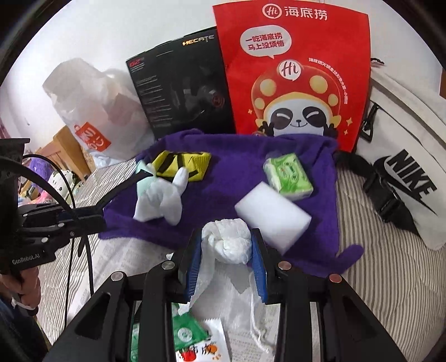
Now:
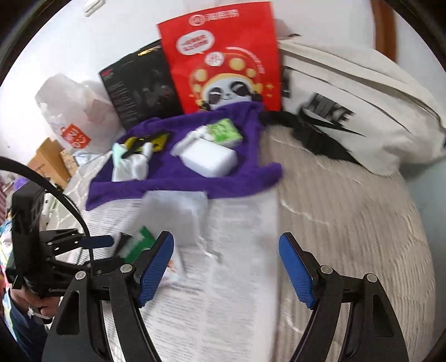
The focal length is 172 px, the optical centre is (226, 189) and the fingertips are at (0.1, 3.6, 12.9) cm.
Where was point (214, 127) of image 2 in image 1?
[279, 165]
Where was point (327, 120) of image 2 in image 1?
[407, 185]
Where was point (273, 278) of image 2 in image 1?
out of view
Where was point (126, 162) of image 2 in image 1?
[153, 194]
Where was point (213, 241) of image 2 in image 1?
[268, 331]
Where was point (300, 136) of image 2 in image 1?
[373, 194]
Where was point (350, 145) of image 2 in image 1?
[418, 218]
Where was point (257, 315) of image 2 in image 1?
out of view
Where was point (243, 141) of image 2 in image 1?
[312, 193]
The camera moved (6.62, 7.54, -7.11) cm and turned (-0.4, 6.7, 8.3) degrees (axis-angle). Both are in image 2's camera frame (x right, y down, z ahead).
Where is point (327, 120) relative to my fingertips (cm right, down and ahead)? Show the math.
Same point in image 1: (407, 185)
Lens distortion: too large to triangulate
Depth ≈ 24.1 cm
Right of the camera ≈ 17.6 cm
Down from the camera ≈ -12.0 cm
From the fingertips = (right, down, depth) - fingertips = (17.6, -12.0, 24.1) - (0.1, 3.6, 12.9) = (17.5, -15.6, 11.2) cm
Would closing now pinch that exact spot? no
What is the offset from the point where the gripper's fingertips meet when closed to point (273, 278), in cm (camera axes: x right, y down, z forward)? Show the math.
Same point in image 1: out of view, so can't triangulate
Depth ≈ 16.3 cm
Right of the camera ≈ 5.1 cm
Down from the camera ≈ 9.6 cm
From the fingertips = (right, down, depth) - fingertips = (5.1, 9.6, 16.3) - (0.1, 3.6, 12.9) = (5.0, 6.0, 3.4) cm
Would closing now pinch that exact spot? no
